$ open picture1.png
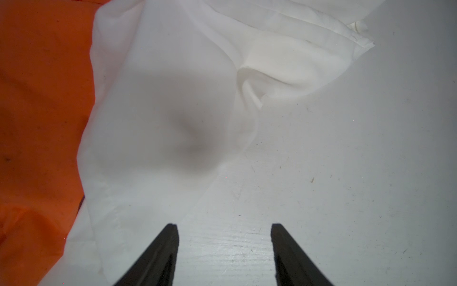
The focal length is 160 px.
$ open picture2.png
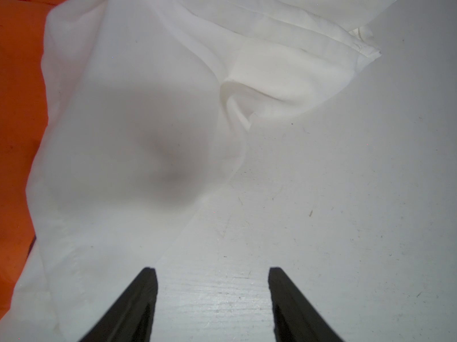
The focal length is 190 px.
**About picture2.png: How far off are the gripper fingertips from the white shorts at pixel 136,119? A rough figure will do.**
~111 millimetres.

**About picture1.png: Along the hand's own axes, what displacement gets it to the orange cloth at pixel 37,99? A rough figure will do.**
Left by 174 millimetres, up by 54 millimetres and forward by 85 millimetres.

